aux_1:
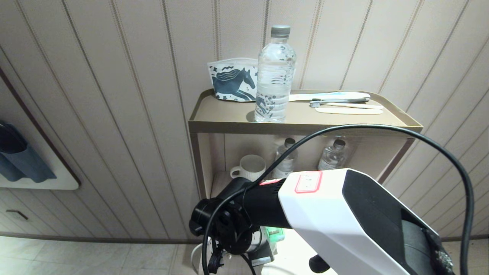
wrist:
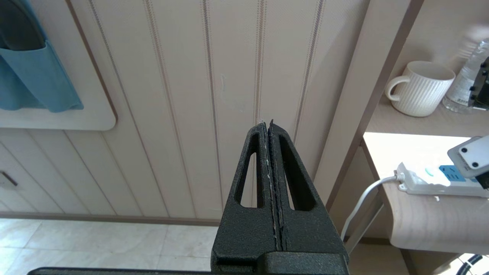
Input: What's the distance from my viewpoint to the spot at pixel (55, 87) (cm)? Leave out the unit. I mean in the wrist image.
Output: 58.3
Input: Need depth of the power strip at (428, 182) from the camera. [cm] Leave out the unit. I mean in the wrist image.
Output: 37.2
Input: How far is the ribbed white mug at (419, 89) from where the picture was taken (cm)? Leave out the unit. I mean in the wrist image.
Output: 48.3
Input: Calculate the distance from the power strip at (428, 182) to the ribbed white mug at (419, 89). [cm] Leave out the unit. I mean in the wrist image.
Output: 20.8
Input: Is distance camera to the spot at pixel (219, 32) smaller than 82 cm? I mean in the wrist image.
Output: yep
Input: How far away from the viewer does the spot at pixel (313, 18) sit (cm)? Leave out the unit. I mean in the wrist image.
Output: 50.1
